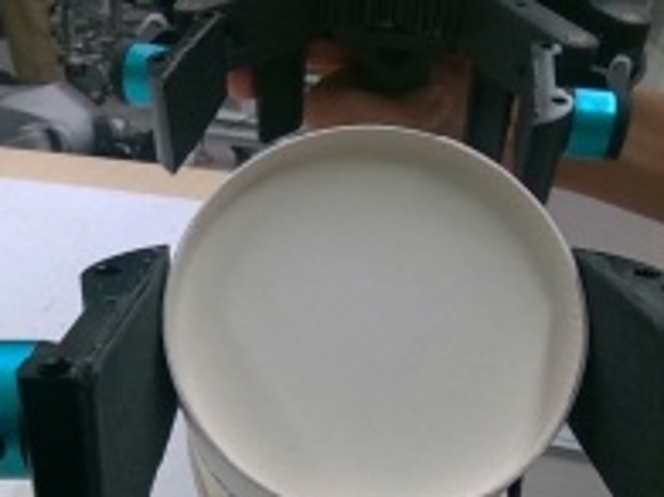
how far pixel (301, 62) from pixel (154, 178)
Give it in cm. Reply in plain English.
Best guess: 44.6 centimeters.

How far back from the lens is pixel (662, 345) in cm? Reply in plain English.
Roughly 7.5 centimeters.

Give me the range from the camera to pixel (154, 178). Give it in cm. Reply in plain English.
The depth is 65.1 centimeters.

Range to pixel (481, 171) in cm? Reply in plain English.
Close to 9.4 centimeters.

